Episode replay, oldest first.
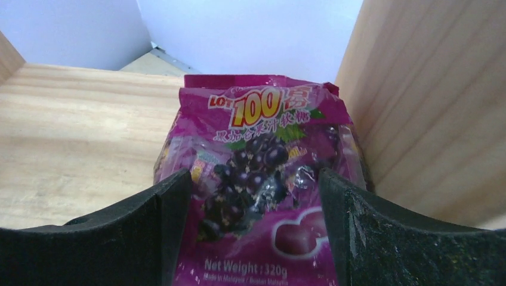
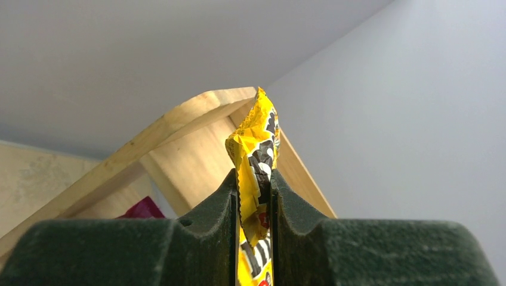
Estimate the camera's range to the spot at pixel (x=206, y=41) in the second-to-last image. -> 24 inches
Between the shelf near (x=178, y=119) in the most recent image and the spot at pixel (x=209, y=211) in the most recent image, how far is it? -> 4 inches
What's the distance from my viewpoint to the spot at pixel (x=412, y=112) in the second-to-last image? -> 5 inches
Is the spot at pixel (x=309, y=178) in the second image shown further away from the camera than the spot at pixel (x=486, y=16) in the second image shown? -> nope
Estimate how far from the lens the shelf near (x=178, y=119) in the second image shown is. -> 7 inches
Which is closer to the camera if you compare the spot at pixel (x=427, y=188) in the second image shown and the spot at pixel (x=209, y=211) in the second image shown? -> the spot at pixel (x=209, y=211) in the second image shown
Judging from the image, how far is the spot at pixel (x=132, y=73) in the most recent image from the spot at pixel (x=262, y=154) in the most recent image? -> 19 inches
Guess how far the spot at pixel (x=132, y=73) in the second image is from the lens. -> 20 inches
